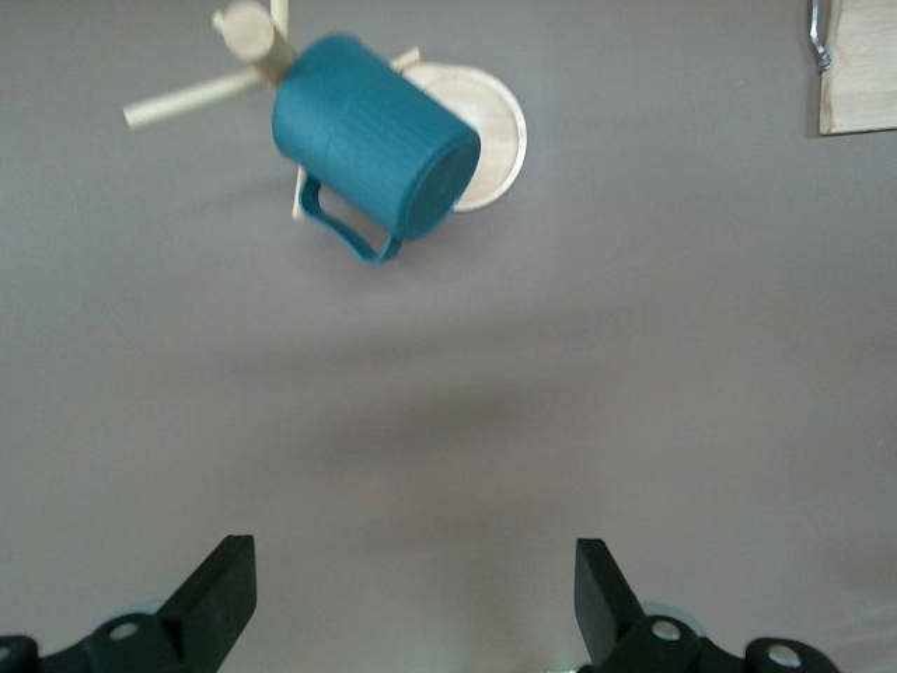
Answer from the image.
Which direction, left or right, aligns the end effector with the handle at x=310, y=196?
Should be left.
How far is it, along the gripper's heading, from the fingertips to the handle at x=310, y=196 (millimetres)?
259 millimetres along the approach axis.
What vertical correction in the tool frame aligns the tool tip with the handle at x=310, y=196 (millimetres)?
Move the gripper 150 millimetres up.
